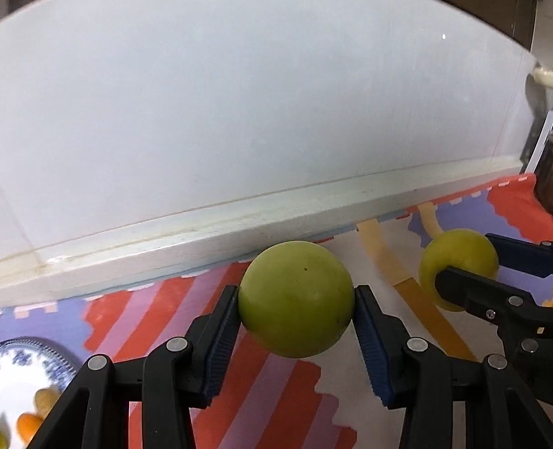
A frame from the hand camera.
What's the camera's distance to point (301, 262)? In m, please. 0.101 m
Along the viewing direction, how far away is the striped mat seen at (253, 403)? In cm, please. 16.3 cm
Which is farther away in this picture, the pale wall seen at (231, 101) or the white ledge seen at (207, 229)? the white ledge
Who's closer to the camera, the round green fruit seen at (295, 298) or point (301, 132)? the round green fruit seen at (295, 298)
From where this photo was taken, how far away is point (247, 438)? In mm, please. 144 mm
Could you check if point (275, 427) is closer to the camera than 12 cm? no
